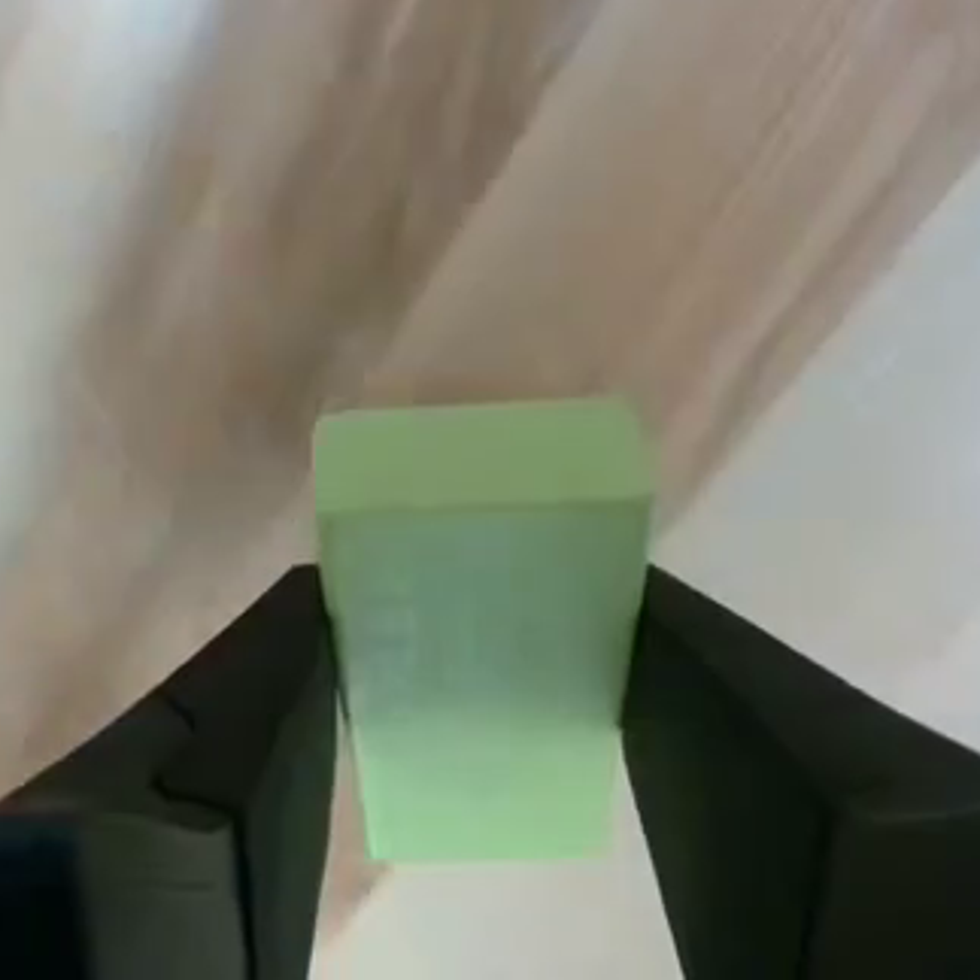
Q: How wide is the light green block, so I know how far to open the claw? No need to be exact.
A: 0.03 meters
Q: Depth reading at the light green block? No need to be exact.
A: 0.08 meters
